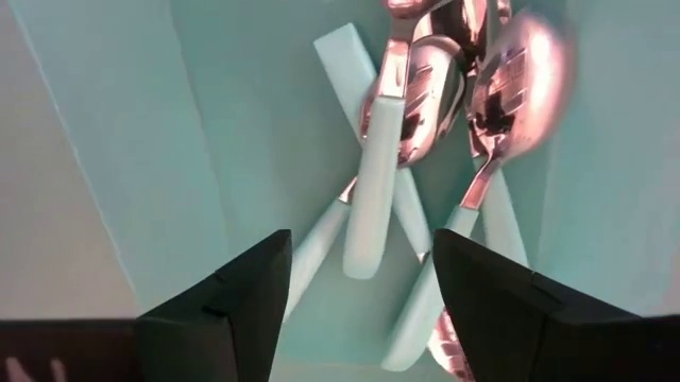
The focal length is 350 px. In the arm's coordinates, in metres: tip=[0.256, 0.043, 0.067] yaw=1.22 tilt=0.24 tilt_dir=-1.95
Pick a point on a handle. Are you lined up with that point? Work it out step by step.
Handle: pixel (374, 191)
Going straight down, the gripper lands at: (386, 203)
Error right in the picture ≈ -0.004 m
Error up in the picture ≈ 0.006 m
Picture right, in the arm's axes = (cos(yaw), sin(yaw)) = (cos(1.22), sin(1.22)) = (0.344, 0.939)
Picture up, in the arm's axes = (-sin(yaw), cos(yaw)) = (-0.939, 0.344)
Move = error right × picture right + error up × picture up = -0.004 × (0.344, 0.939) + 0.006 × (-0.939, 0.344) = (-0.007, -0.002) m
New position = tip + move = (0.256, 0.043) + (-0.007, -0.002) = (0.249, 0.041) m
Length of the move = √((-0.007)² + (-0.002)²) = 0.007 m
Lined up (within 0.02 m)? 0.007 < 0.02, so yes
